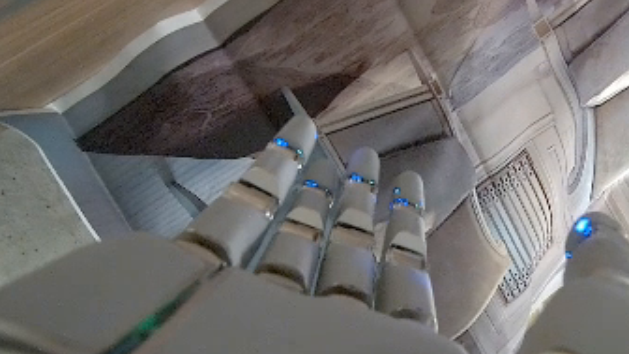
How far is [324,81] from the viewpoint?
608 millimetres

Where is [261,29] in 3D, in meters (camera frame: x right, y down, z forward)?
(-0.067, -0.191, 0.625)

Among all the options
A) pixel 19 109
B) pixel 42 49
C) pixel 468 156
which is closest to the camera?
pixel 42 49

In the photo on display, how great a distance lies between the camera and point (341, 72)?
598 mm

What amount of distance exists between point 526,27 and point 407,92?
196 mm

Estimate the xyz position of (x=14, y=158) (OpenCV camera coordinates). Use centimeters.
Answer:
(-45.9, -2.4, 78.4)

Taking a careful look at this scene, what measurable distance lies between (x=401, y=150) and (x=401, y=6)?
7.20 inches

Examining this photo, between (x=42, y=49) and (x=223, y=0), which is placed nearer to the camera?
(x=42, y=49)

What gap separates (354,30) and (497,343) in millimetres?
499

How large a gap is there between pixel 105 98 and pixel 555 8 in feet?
2.14

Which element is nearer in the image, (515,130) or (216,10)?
(515,130)

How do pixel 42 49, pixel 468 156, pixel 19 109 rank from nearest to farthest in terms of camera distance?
pixel 42 49, pixel 468 156, pixel 19 109

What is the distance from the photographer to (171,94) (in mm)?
643

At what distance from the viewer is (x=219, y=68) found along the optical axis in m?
0.64

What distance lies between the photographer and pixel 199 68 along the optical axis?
0.64 m

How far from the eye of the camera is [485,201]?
0.58m

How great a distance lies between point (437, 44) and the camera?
0.55m

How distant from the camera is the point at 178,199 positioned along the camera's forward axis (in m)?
0.67

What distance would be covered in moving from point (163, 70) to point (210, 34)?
78 millimetres

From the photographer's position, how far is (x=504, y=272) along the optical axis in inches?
23.40

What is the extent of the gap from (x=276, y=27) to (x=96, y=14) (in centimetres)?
20.9

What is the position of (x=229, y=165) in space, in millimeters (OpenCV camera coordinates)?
(-118, -14, 659)

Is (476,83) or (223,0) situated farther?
(223,0)
